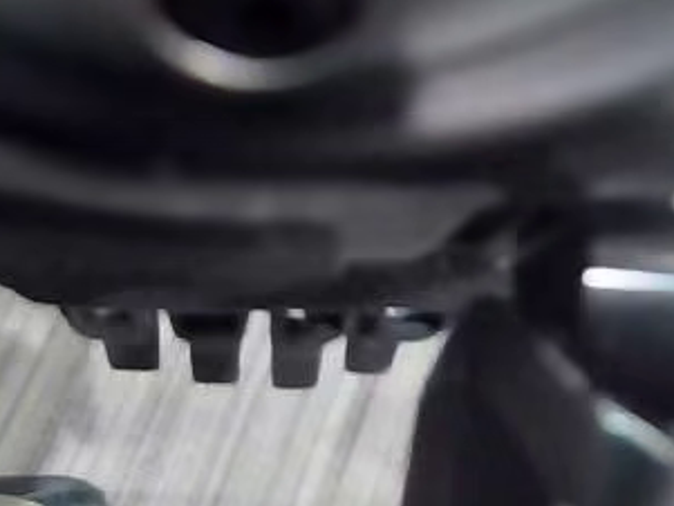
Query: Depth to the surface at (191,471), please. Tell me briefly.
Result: Looks like 55.8 cm.
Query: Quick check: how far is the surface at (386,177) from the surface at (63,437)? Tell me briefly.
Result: I'd say 54.3 cm.
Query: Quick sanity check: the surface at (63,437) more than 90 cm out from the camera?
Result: Nope.
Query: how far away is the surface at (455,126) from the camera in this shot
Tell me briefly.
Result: The surface at (455,126) sits about 5.2 cm away.
